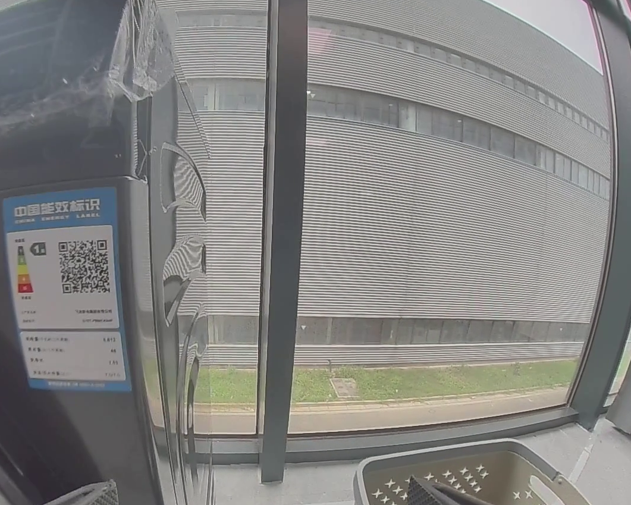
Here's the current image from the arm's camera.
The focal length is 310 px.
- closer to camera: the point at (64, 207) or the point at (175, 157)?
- the point at (64, 207)
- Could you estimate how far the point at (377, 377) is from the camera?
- 0.928 meters
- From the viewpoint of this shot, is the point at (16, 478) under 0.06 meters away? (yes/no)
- no
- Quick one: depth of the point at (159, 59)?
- 0.157 meters
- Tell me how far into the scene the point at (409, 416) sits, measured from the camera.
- 0.976 meters
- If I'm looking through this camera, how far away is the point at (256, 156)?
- 0.777 meters
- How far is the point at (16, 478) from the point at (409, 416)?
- 1.115 meters
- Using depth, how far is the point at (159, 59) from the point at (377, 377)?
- 0.966 meters
